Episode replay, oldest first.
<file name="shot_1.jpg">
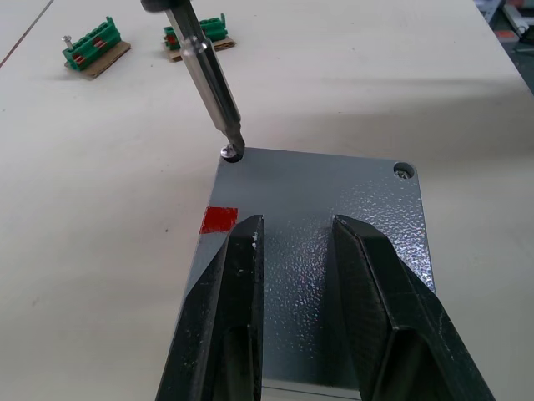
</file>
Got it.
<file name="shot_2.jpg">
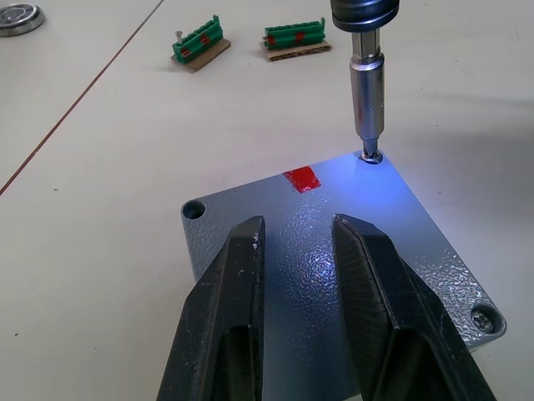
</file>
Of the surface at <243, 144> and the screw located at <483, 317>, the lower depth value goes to the screw located at <483, 317>.
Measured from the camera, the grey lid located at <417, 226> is 4.2 inches away.
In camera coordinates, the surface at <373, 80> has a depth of 4.3 inches.
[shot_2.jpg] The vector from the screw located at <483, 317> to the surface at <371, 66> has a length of 3.2 inches.
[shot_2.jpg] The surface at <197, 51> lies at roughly 10.0 inches from the camera.
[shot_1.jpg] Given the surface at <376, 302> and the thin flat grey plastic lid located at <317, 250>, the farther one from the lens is the thin flat grey plastic lid located at <317, 250>.
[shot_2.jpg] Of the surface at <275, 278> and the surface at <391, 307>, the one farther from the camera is the surface at <275, 278>.
